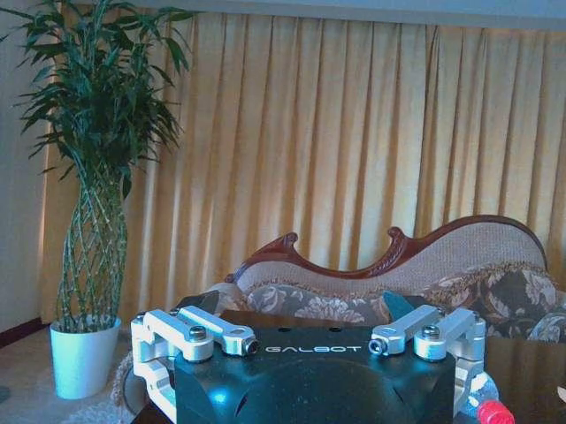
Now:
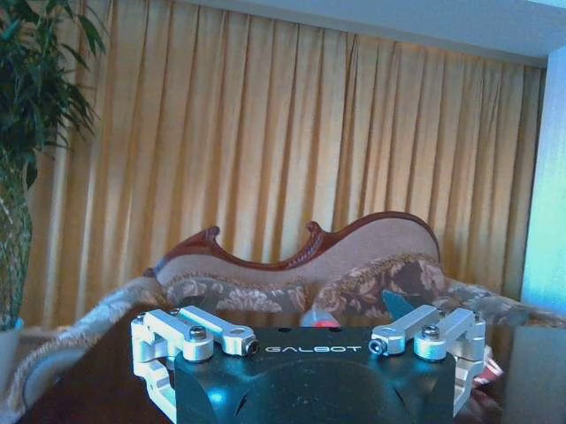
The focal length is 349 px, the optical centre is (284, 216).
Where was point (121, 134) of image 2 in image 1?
[202, 146]
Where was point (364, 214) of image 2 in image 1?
[451, 218]
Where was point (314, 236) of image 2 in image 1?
[396, 242]
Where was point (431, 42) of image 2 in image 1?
[527, 24]
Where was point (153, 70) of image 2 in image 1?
[230, 82]
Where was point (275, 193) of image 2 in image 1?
[352, 198]
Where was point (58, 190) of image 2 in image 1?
[148, 200]
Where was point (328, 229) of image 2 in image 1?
[410, 235]
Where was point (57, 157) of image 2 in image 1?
[147, 170]
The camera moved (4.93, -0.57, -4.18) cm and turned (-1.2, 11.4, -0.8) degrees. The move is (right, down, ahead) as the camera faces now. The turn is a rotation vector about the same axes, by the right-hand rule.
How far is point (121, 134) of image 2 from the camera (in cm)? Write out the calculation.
Match in image 1: (202, 146)
Lens distortion: small
With the camera's turn undone = (202, 146) rotated by (1.2, -11.4, 0.8) degrees = (125, 131)
Parallax in x = 125 - 121 = 4 px, too small to triangulate
Depth by eye ≈ 231.0 cm
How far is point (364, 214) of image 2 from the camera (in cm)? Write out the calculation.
Match in image 1: (451, 218)
Lens distortion: small
With the camera's turn undone = (451, 218) rotated by (1.2, -11.4, 0.8) degrees = (372, 212)
Parallax in x = 372 - 364 = 8 px, too small to triangulate
Depth by eye ≈ 258.9 cm
